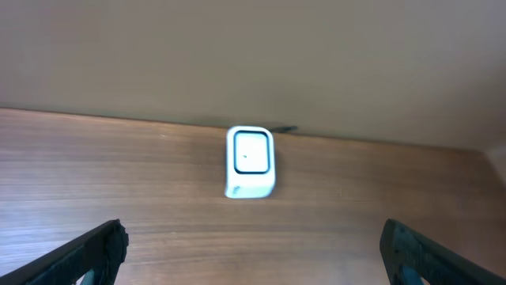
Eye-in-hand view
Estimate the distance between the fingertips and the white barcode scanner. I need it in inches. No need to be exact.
16
